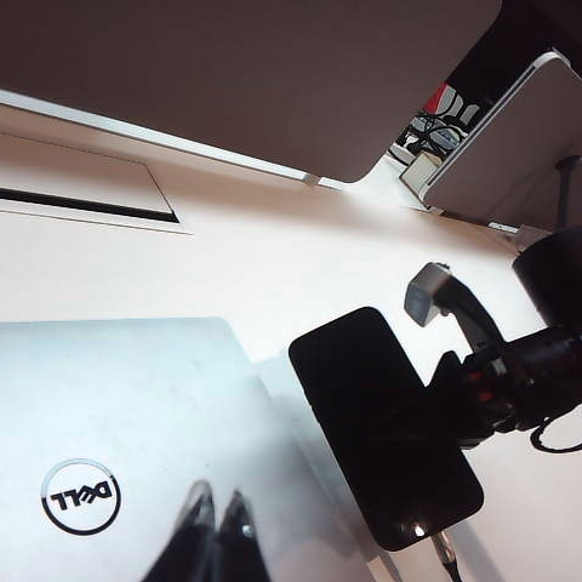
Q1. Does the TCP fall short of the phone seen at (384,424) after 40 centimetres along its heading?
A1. No.

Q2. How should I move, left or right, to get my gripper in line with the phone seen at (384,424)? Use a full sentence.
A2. The phone seen at (384,424) is positioned to the gripper's right.

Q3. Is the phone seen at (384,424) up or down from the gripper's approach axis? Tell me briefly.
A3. Go down.

